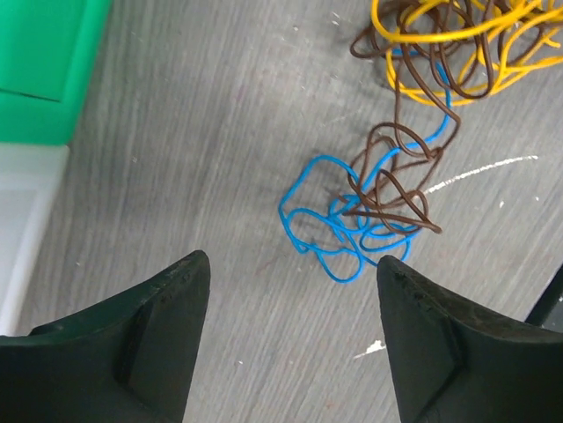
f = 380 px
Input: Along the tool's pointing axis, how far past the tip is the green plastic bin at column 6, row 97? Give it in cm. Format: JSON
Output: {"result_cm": 1.1}
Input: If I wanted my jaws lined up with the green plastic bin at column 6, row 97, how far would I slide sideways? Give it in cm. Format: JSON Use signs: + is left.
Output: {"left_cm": 8.0}
